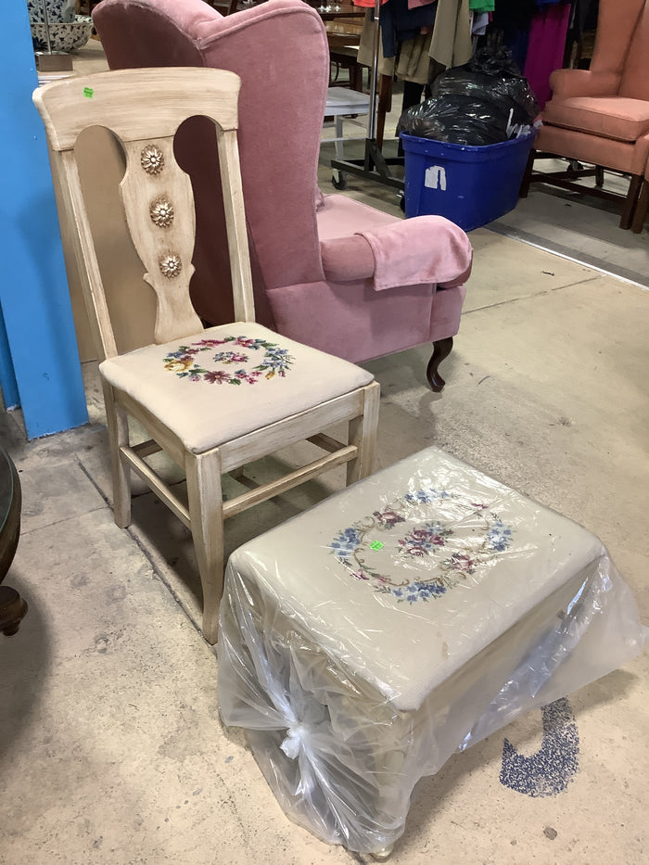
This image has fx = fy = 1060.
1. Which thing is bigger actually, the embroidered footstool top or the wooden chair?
The wooden chair
